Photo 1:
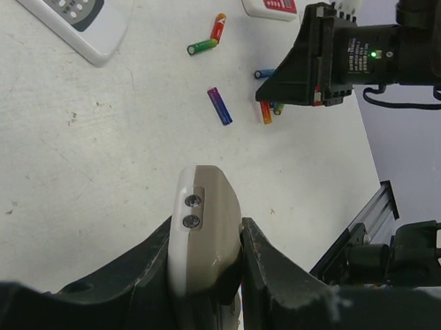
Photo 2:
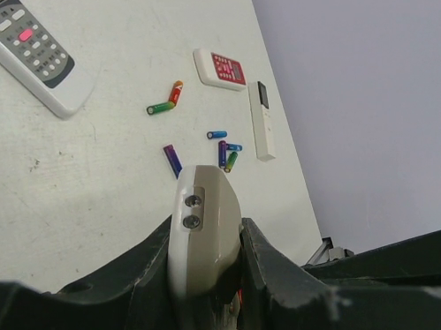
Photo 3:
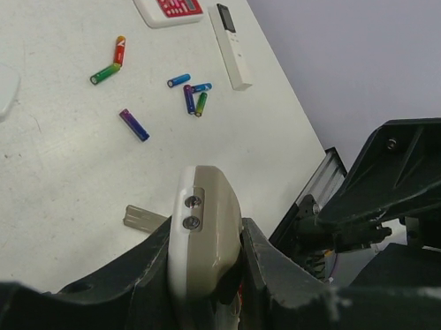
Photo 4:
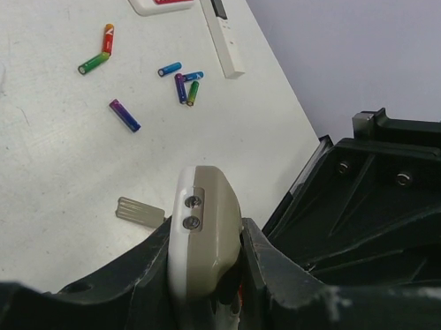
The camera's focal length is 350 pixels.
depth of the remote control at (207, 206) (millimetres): 106
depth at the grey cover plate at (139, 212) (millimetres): 384
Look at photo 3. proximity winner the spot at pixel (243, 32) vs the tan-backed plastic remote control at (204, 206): tan-backed plastic remote control at (204, 206)
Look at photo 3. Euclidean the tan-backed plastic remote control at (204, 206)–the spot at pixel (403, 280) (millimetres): 135
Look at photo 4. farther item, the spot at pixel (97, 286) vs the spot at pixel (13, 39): spot at pixel (13, 39)
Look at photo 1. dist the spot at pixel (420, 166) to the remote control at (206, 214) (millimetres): 757
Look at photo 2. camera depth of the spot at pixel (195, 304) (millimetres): 99
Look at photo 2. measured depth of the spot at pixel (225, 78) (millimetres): 562
